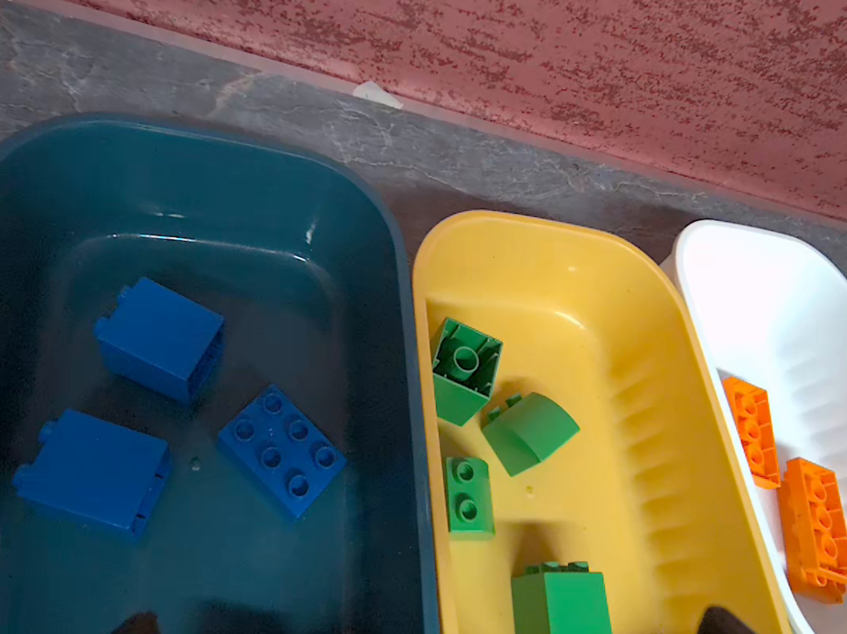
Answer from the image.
Would swinging the camera left bring the blue brick at x=270, y=439 closer to the middle of the image?
Yes.
If you were aiming the camera, would you swing it left or right to put the white container at x=783, y=325 dead centre?
Right.
